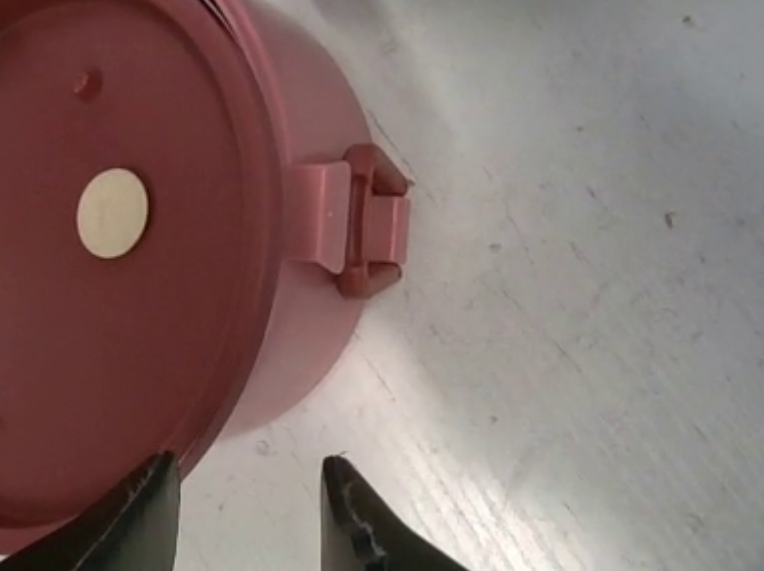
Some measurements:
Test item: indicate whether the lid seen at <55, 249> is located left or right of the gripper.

left

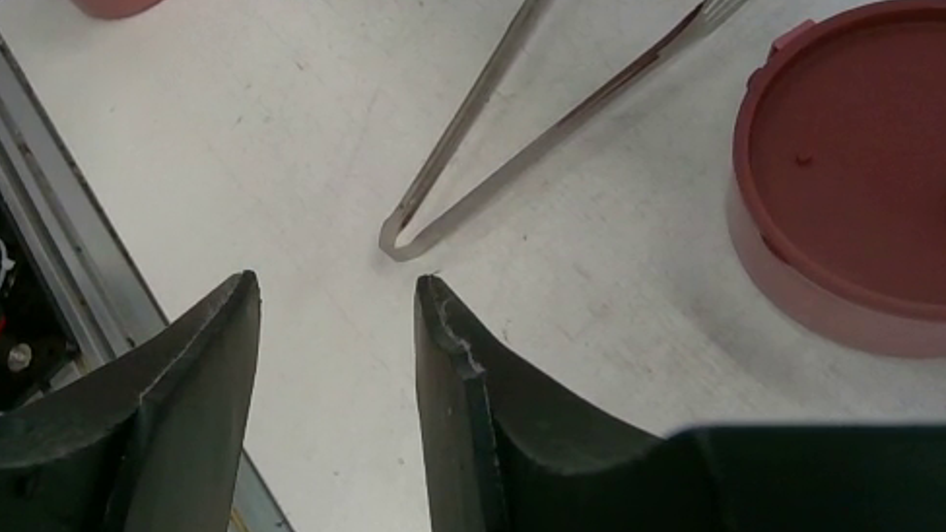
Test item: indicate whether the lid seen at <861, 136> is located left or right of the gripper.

right

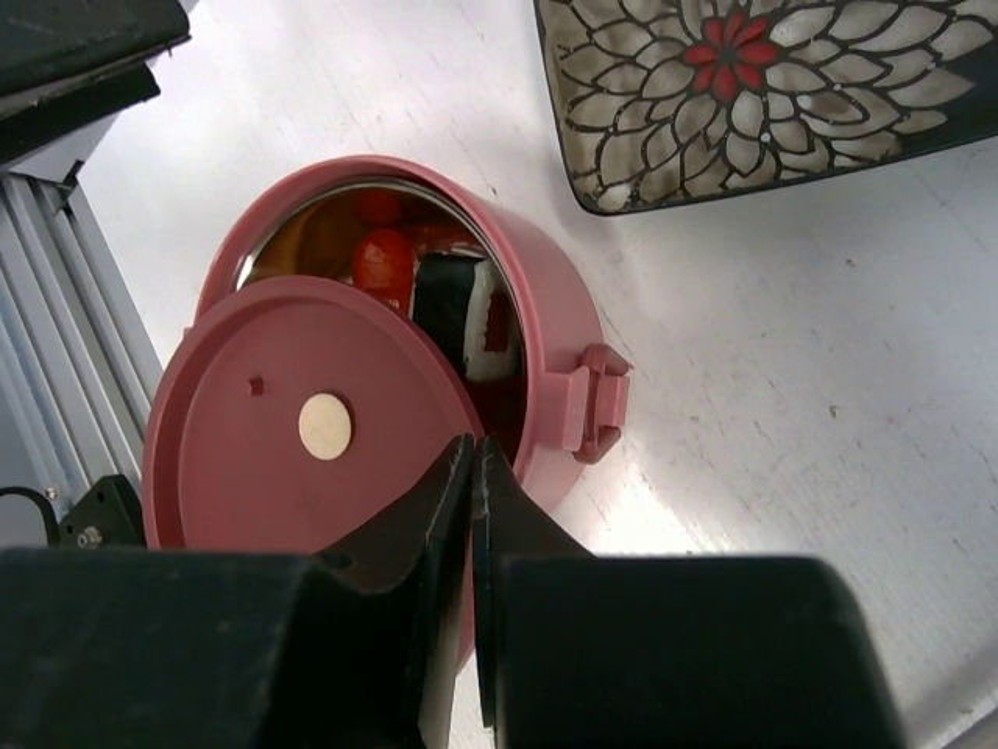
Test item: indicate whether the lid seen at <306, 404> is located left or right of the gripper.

left

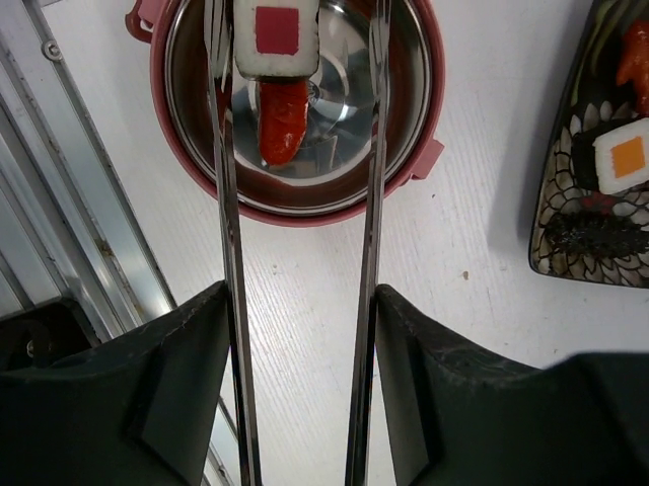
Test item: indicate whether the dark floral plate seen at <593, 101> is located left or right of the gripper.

right

